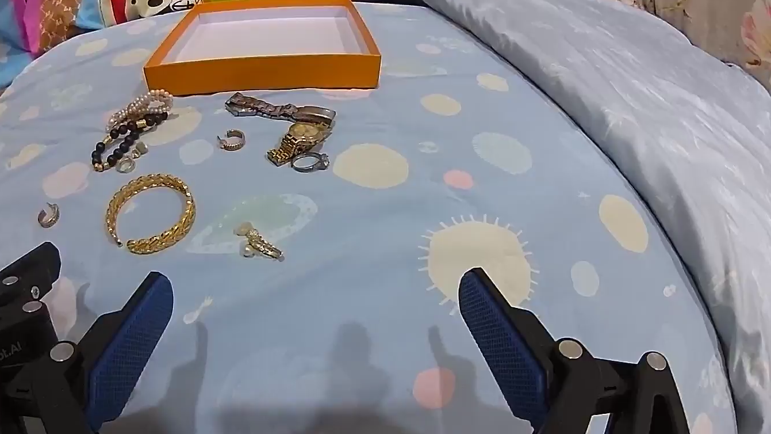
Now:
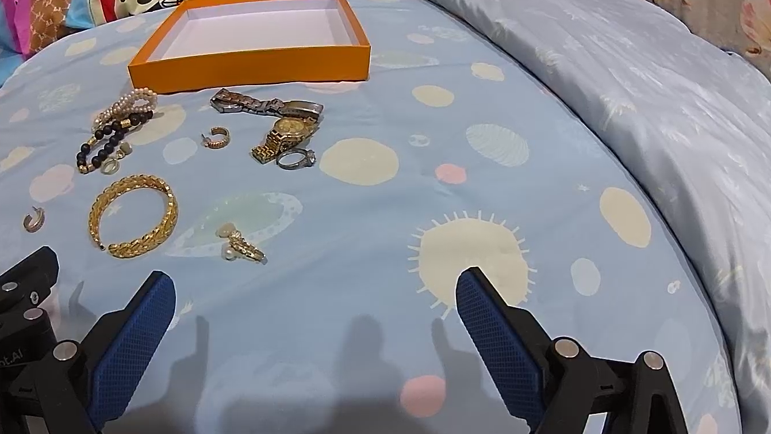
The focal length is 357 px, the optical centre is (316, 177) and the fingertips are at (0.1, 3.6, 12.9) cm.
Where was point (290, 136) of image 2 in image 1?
[305, 140]
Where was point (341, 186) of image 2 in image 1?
[354, 189]
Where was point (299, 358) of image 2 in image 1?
[314, 354]
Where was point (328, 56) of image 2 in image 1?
[339, 64]
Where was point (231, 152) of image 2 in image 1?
[247, 154]
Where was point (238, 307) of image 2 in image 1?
[257, 303]
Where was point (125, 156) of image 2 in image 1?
[140, 156]
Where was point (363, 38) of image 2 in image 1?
[373, 47]
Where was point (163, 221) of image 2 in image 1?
[182, 219]
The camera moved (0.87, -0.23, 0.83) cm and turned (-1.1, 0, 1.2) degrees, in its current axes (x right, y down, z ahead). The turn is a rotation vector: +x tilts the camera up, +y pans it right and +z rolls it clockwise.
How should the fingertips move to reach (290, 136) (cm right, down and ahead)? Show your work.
Same point in image 1: (305, 140)
Lens distortion: small
With the camera's turn undone = (305, 140) rotated by (1.1, 0, -1.2) degrees = (304, 133)
Disparity in x = 304 - 290 = 14 px
Pixels from centre = 304 - 316 = -12 px
Depth = (focal length * move right - pixels from centre * move ahead) / disparity = (357 * 0.87 - (-12) * 0.83) / 14 = (310.59 - (-9.96)) / 14 = 320.55 / 14 = 22.9 cm
Right of the camera = (x - centre x) * depth / focal length = (290 - 316) * 22.9 / 357 = -1.7 cm
Down from the camera = (y - centre y) * depth / focal length = (136 - 177) * 22.9 / 357 = -2.6 cm
Offset = (right, down, depth) - fingertips = (-1.7, -2.6, 22.9) - (0.1, 3.6, 12.9) = (-1.8, -6.2, 10.0) cm
Is that point where the fingertips would close? no
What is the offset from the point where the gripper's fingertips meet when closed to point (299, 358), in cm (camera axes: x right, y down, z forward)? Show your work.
Same point in image 1: (314, 354)
Lens distortion: too large to triangulate
Depth by eye ≈ 13.5 cm
Right of the camera ≈ -0.7 cm
Down from the camera ≈ 7.5 cm
Offset = (right, down, depth) - fingertips = (-0.7, 7.5, 13.5) - (0.1, 3.6, 12.9) = (-0.8, 3.9, 0.6) cm
Is that point where the fingertips would close? no
